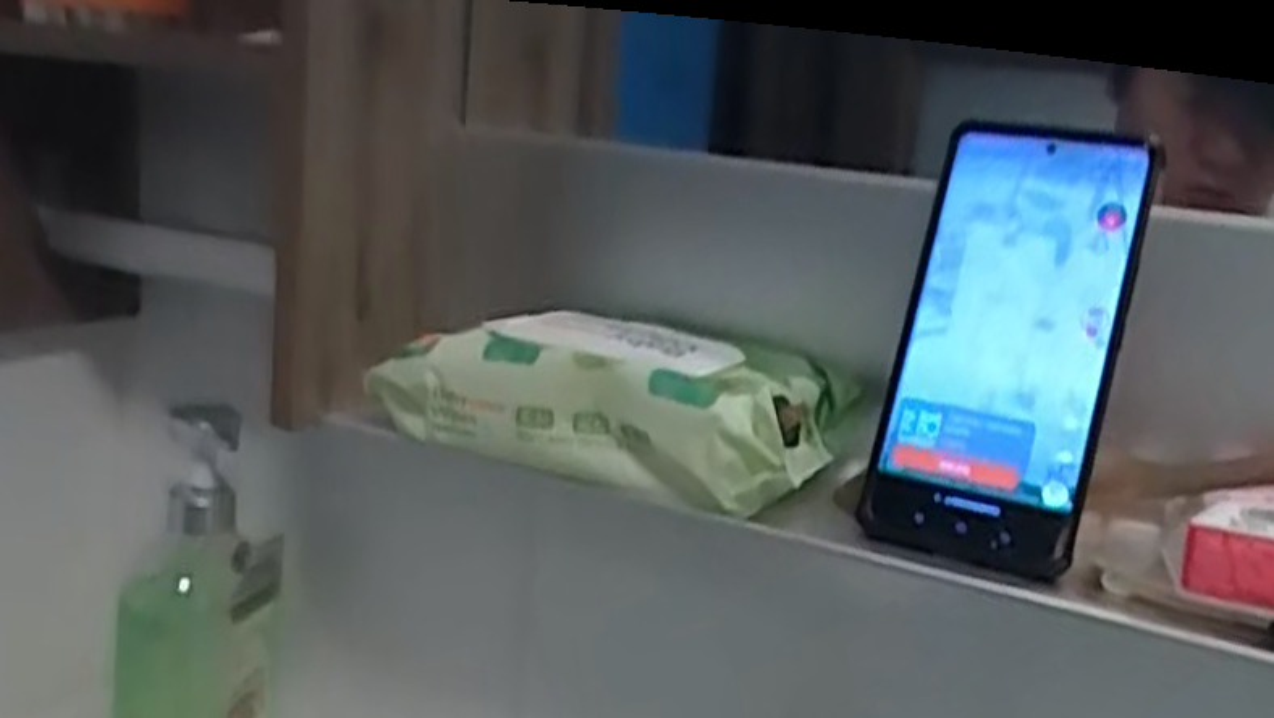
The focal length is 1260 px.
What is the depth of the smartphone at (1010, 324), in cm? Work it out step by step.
Edge pixels: (1065, 129), (957, 560)
Actual span parallel to the image plane ~ 16.8 cm
Apparent span = sqrt((1065 - 957)**2 + (560 - 129)**2) = 444 px
Depth = focal length * actual span / apparent span = 1260 * 16.8 / 444 = 47.7 cm
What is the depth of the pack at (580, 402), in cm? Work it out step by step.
Edge pixels: (397, 352), (832, 458)
Actual span parallel to the image plane ~ 19.1 cm
Apparent span = sqrt((832 - 397)**2 + (458 - 352)**2) = 448 px
Depth = focal length * actual span / apparent span = 1260 * 19.1 / 448 = 53.7 cm
